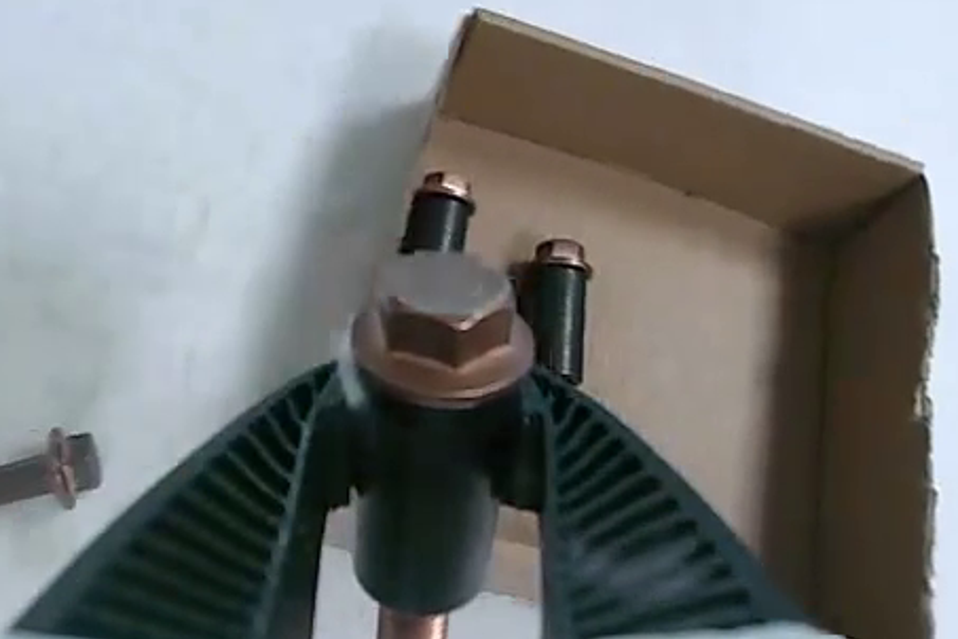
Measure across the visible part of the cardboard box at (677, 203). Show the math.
Physical size ≈ 16.9 cm
Edge pixels: (487, 13), (930, 456)
Size in the image = √((930 - 487)² + (456 - 13)²) = 626 px
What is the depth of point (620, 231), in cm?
31.1
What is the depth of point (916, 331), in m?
0.272
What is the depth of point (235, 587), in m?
0.088
